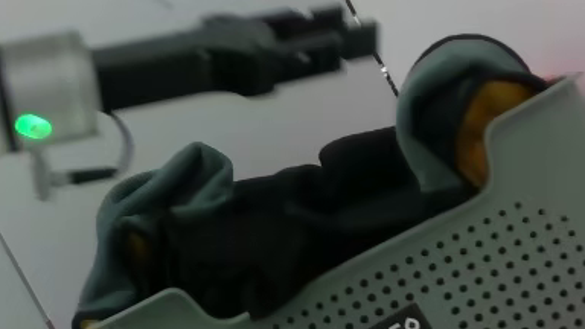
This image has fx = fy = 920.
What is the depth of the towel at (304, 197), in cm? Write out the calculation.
Real size ≈ 30.5 cm
Opposite edges: (82, 291), (493, 119)
Apparent size = √((493 - 82)² + (291 - 119)²) = 446 px
Distance from the camera = focal length · real size / apparent size = 920 · 30.5 / 446 = 62.9 cm
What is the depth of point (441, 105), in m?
0.565
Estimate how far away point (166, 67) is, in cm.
47.0
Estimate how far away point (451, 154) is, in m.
0.566
